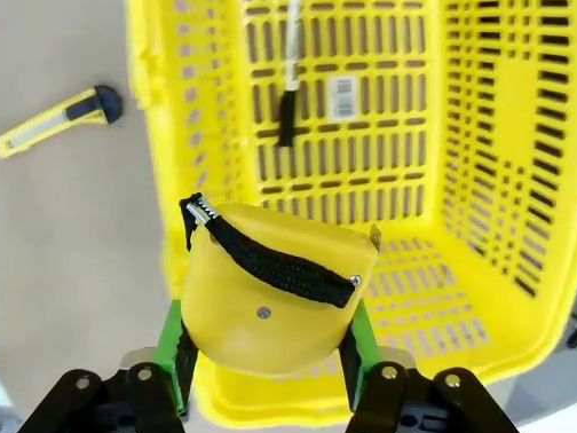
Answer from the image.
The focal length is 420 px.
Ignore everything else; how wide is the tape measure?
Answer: approx. 5.2 centimeters
